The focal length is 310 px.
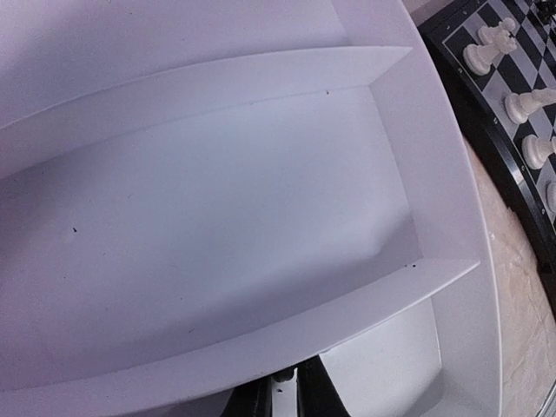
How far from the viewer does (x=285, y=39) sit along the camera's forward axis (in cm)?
11.6

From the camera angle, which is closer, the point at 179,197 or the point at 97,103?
the point at 97,103

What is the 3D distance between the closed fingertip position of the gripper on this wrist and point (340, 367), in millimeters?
27

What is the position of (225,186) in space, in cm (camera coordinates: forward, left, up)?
(10.3, 1.8, 0.8)

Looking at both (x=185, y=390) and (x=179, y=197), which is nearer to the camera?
(x=185, y=390)

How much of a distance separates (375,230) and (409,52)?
0.228ft

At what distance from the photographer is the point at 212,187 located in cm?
10.1

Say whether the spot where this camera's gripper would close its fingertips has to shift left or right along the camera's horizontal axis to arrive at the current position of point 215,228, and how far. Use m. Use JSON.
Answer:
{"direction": "left", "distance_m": 0.022}

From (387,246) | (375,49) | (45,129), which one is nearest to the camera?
(45,129)

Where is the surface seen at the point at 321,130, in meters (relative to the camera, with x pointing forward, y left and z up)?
(0.114, -0.016, 0.030)

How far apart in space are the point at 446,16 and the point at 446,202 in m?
0.112

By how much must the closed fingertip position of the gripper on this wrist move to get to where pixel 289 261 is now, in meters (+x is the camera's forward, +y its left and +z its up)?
(0.011, -0.002, 0.032)

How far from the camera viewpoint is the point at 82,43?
93 mm

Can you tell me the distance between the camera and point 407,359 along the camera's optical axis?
0.114 meters

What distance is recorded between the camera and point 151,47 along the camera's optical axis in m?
0.100

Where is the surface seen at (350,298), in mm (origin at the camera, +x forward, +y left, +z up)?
(104, -25, -32)

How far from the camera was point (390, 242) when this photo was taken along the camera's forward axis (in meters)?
0.117

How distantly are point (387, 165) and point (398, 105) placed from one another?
25 mm

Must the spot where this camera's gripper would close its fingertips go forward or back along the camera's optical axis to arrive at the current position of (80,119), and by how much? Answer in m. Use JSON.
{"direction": "back", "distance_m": 0.019}

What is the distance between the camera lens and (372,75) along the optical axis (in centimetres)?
11.1

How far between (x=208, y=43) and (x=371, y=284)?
11.3cm

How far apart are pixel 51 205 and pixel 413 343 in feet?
0.496

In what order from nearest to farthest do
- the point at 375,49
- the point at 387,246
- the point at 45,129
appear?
the point at 45,129
the point at 375,49
the point at 387,246

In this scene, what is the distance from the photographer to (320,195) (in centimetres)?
11.1

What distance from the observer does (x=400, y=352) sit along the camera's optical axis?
11.3 centimetres

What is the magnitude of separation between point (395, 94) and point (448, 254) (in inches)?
2.58

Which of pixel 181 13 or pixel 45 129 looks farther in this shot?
pixel 181 13
